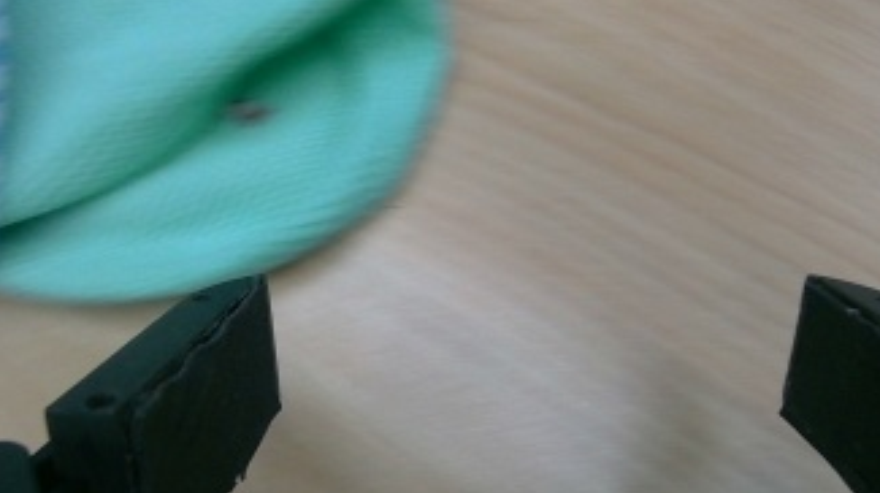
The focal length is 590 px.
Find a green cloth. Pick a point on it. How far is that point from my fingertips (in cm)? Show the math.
Where the fingertips would meet: pixel (527, 307), depth ≈ 11.2 cm
Green cloth: pixel (171, 190), depth ≈ 12.7 cm
Ahead = object depth − fingertip depth = 12.7 − 11.2 = 1.5 cm
Right of the fingertips ≈ -7.6 cm
Down from the fingertips ≈ -2.4 cm
Straight-line distance = √(ahead² + right² + down²) = √(1.5² + (-7.6)² + (-2.4)²) = 8.1 cm
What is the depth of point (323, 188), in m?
0.128
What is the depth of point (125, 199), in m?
0.126
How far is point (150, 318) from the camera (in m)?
0.120
